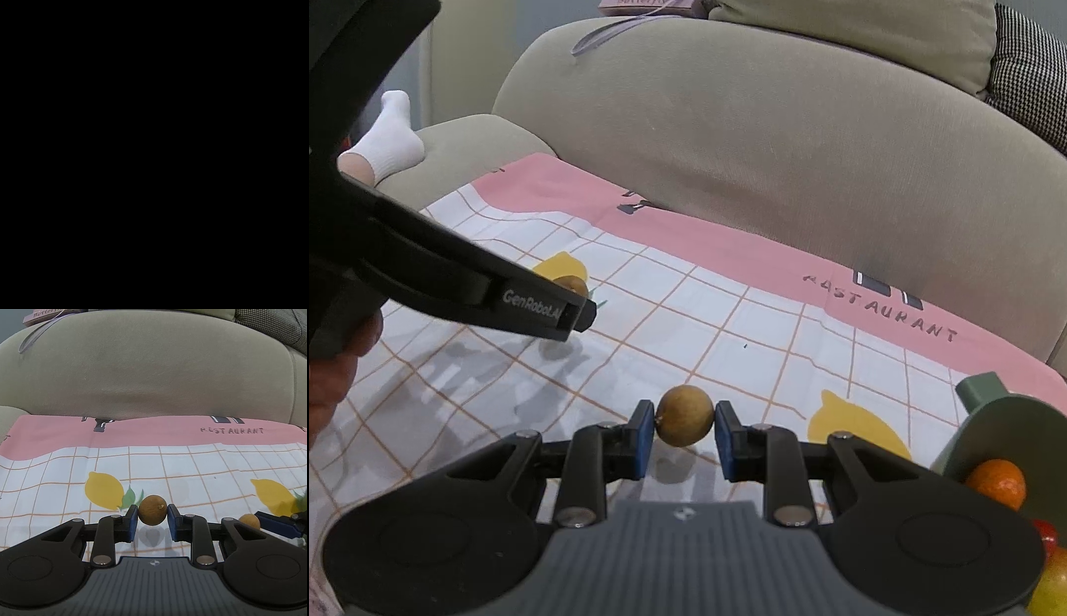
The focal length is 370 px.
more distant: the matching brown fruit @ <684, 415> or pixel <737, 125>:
pixel <737, 125>
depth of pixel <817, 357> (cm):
24.4
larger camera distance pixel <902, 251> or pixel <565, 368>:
pixel <902, 251>
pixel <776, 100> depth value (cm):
37.9
